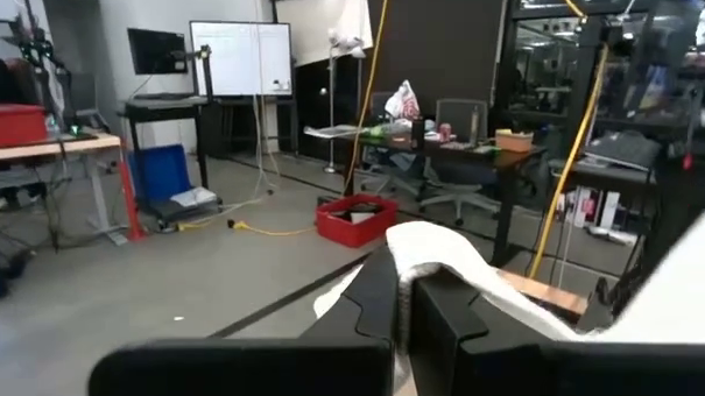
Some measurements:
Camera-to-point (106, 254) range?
9.7 feet

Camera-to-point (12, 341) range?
6.7 feet

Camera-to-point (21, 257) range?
9.4 feet

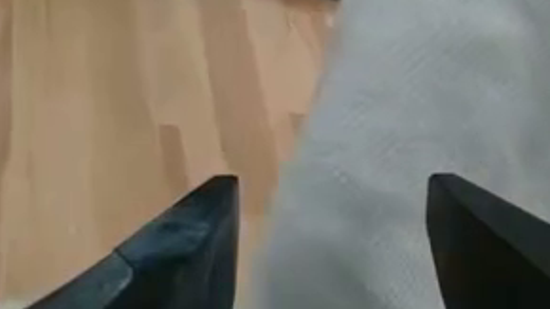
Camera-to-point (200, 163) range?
1.3 feet

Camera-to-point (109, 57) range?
1.3 feet

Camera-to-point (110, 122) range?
1.2 feet

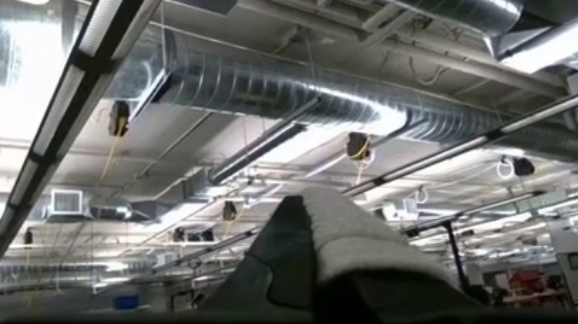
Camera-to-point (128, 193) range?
18.4 feet

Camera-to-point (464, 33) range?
11.6 feet

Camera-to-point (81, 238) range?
18.1 feet

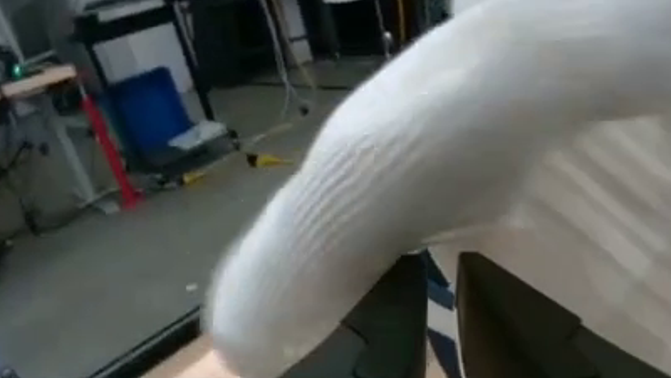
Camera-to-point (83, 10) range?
10.8 feet

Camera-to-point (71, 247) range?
10.1 feet

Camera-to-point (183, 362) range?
1.6 feet

